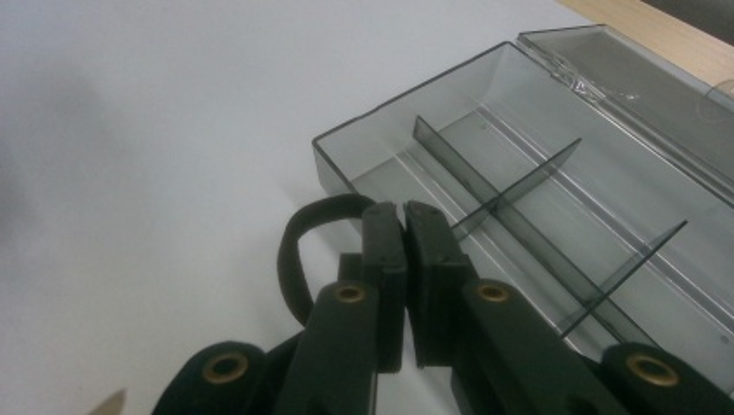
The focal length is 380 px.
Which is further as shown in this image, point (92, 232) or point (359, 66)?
point (359, 66)

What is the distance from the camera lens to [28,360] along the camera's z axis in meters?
0.159

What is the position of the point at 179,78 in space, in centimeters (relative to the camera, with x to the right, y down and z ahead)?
(-12.3, -8.6, 24.6)

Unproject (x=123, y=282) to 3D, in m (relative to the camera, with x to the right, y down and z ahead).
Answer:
(-0.115, 0.035, 0.177)

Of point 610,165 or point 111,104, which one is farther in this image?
point 111,104

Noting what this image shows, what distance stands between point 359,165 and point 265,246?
6.4 centimetres

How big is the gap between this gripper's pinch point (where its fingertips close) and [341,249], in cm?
7.7

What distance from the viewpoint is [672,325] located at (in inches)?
6.62

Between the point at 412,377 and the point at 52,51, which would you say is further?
the point at 52,51

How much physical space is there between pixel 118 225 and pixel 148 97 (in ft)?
0.301

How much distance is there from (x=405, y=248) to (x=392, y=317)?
0.075 feet

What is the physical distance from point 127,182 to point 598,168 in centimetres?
26.1

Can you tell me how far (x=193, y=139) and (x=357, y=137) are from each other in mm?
106

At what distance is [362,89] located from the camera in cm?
24.2

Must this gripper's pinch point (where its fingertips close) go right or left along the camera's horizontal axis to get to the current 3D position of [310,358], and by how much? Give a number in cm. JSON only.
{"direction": "left", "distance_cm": 1.7}

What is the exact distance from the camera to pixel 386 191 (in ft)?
0.663

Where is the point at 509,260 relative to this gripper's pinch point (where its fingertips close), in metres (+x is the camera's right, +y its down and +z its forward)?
(0.060, 0.017, 0.067)

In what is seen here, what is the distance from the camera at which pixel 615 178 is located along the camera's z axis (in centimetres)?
20.6

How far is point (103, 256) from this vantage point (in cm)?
18.3

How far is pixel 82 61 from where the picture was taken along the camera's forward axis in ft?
0.829

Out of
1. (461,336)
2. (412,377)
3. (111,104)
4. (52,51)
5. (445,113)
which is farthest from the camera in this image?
(52,51)

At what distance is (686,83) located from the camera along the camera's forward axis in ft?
0.815

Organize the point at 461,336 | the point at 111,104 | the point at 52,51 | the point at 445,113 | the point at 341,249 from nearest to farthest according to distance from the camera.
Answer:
1. the point at 461,336
2. the point at 341,249
3. the point at 445,113
4. the point at 111,104
5. the point at 52,51

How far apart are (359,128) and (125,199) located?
132 millimetres

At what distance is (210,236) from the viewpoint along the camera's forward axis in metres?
0.189

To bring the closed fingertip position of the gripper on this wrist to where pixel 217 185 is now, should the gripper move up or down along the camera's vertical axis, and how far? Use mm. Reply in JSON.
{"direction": "up", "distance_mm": 21}

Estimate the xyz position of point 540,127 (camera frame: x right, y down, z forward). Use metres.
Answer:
(0.101, -0.047, 0.216)
